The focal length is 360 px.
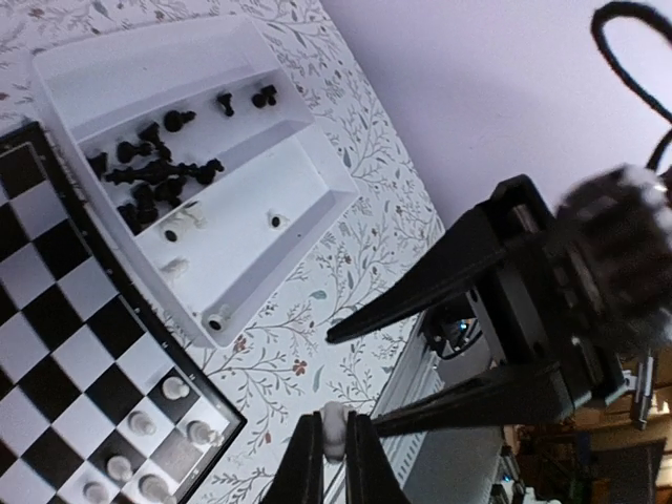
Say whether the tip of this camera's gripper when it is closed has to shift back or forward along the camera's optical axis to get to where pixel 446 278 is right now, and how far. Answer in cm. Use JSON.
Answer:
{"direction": "forward", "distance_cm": 3.0}

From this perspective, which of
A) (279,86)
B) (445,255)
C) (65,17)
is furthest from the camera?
(279,86)

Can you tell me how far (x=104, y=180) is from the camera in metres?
0.229

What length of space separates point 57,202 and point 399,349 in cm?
43.7

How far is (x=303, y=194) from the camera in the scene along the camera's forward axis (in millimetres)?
405

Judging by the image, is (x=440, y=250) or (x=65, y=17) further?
(x=65, y=17)

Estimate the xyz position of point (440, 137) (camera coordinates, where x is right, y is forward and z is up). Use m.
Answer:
(0.214, 0.673, 0.220)

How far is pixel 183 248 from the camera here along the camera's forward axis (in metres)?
0.275

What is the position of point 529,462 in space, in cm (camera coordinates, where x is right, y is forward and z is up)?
(148.8, 209.6, -163.6)

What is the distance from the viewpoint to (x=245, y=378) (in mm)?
289

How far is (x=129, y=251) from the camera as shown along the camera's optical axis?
223mm

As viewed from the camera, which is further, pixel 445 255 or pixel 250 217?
pixel 250 217

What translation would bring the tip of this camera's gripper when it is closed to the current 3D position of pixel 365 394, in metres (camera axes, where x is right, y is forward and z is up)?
(0.038, 0.308, -0.124)

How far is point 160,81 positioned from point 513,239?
0.325 metres

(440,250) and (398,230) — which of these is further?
(398,230)

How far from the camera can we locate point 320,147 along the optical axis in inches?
16.42

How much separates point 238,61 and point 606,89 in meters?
0.617

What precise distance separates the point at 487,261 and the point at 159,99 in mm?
307

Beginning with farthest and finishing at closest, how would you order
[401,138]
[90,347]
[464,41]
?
1. [401,138]
2. [464,41]
3. [90,347]

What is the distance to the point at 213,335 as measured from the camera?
10.63 inches

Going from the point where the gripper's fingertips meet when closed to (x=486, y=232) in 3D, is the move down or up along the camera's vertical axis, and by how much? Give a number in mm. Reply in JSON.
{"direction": "up", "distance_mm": 57}

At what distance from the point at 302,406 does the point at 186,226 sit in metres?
0.203

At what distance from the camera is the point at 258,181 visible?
357 mm

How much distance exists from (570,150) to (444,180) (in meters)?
0.271

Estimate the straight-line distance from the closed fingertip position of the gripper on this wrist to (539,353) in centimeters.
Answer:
8.1

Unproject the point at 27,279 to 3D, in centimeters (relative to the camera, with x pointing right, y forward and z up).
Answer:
(-18.9, 16.5, -2.0)

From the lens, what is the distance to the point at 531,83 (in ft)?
1.768
